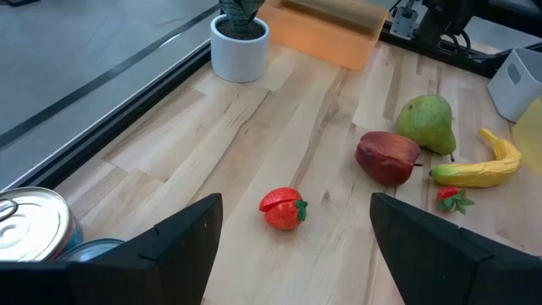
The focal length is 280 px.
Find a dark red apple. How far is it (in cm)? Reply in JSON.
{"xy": [386, 152], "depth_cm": 33.7}
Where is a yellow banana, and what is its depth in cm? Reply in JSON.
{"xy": [486, 174], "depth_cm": 37.0}
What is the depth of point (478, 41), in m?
0.748
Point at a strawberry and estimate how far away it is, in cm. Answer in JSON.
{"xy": [452, 202], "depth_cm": 33.7}
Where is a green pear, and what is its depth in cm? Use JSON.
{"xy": [424, 119], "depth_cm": 38.7}
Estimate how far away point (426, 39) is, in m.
0.619
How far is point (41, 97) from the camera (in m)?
1.510
